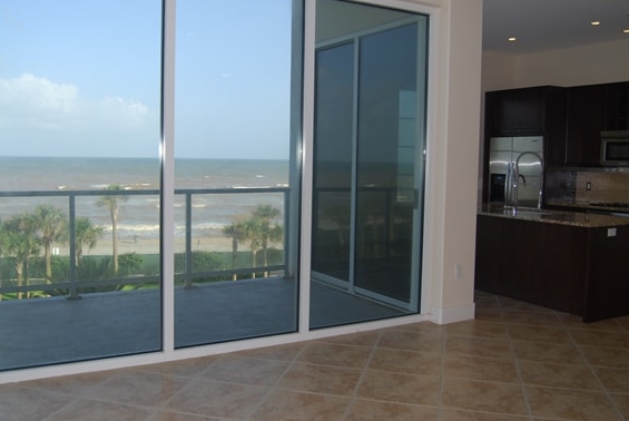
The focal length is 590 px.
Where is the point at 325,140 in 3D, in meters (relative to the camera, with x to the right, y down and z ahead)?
(0.08, -0.52, 4.41)

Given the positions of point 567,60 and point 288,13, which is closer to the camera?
point 288,13

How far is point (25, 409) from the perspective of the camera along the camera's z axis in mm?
3092

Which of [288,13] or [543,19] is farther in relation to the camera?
[543,19]

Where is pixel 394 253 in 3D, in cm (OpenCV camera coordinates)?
(65, 35, 487)

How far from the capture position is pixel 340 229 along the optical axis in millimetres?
4557

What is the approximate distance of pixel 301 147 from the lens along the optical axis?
13.9 feet

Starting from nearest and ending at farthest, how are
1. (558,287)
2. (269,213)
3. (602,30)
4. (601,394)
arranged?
(601,394), (269,213), (558,287), (602,30)

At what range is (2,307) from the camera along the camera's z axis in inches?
135

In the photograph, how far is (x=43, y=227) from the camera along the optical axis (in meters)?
3.46

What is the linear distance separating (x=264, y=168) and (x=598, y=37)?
499 cm

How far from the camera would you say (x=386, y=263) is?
485cm

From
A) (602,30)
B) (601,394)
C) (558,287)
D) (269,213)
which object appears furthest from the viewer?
(602,30)

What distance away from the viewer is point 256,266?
419 centimetres

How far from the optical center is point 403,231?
4.88 meters

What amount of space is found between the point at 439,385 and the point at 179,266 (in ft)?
5.88

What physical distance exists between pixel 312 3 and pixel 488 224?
288 cm

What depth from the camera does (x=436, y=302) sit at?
489cm

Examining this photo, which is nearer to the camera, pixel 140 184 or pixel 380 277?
pixel 140 184

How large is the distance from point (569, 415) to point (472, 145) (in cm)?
235

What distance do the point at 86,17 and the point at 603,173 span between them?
254 inches

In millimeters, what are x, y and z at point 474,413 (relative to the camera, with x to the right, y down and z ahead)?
(857, 1087, 3236)

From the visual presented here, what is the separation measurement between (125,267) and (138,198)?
44cm
